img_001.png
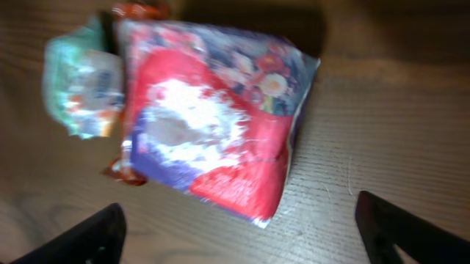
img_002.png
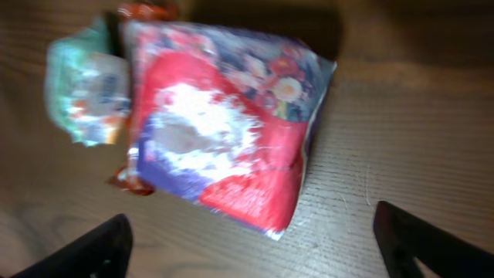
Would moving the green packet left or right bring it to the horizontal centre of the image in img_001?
right

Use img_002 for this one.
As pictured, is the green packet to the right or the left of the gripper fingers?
left

